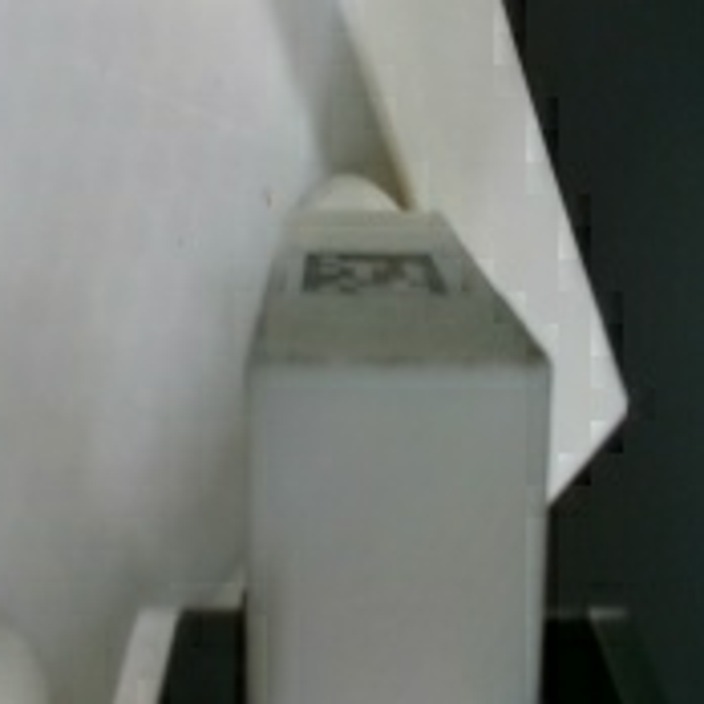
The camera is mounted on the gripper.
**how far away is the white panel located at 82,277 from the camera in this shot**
15.5 cm

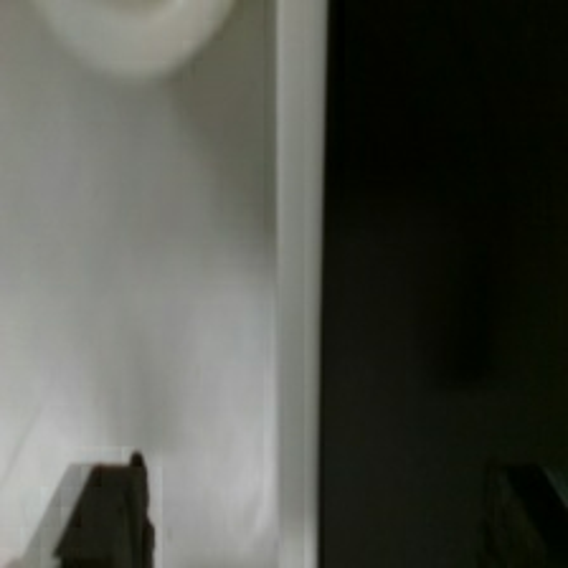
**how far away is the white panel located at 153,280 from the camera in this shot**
11.1 cm

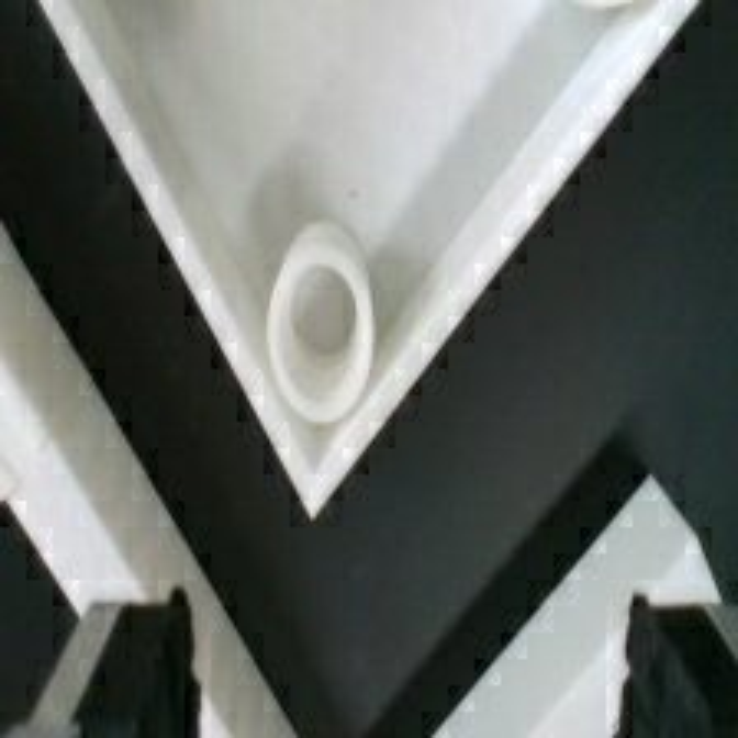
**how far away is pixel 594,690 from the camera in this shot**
18.8 cm

